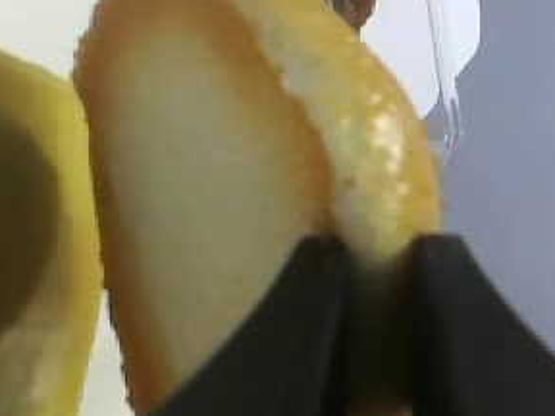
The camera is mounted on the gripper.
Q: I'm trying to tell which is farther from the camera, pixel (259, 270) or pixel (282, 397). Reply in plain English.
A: Pixel (259, 270).
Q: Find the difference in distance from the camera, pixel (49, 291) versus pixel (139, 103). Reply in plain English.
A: Estimated 1.5 in.
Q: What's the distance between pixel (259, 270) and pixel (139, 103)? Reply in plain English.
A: Looks like 1.5 in.
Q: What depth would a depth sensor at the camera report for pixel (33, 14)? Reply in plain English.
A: Approximately 9.8 in.
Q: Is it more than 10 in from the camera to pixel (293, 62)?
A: no
